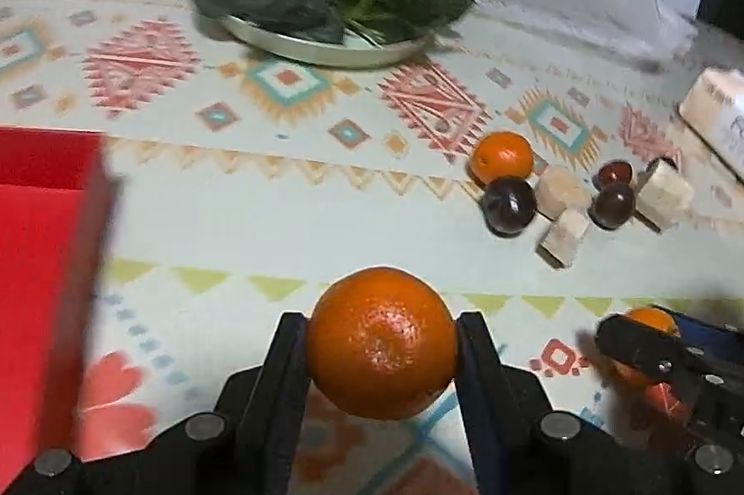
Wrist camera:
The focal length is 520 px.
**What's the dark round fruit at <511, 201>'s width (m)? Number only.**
0.026

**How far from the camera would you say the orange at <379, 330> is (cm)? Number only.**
10.3

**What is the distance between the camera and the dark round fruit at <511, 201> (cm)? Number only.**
24.1

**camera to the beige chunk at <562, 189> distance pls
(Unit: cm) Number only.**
26.1

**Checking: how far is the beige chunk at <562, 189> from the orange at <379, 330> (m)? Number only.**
0.186

